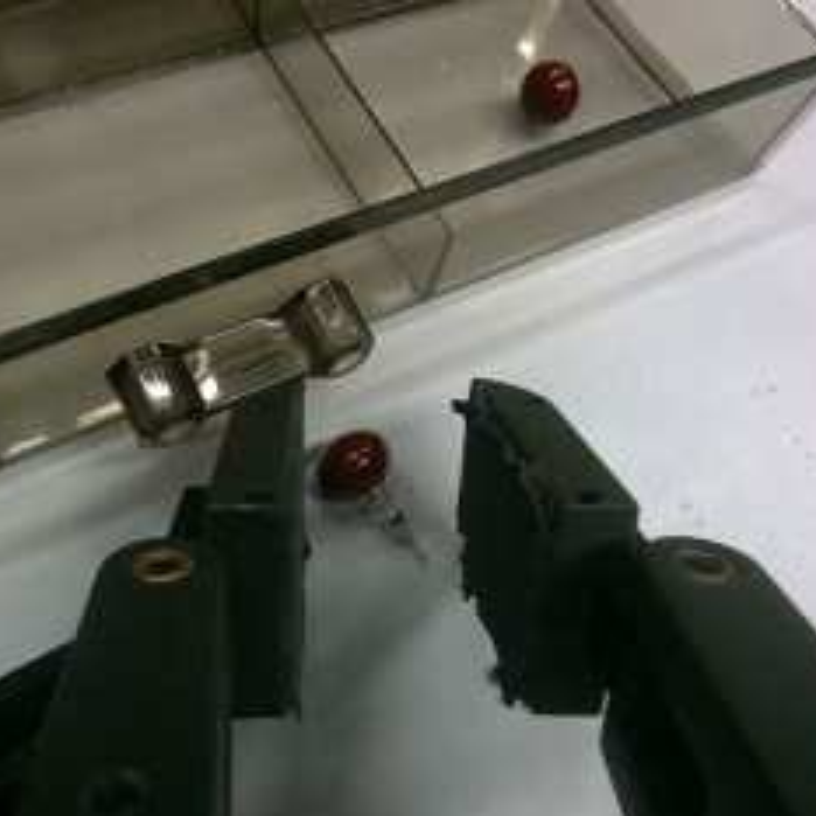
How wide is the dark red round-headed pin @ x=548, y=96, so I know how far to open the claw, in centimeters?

1.1

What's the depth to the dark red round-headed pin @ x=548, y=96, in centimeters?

14.4

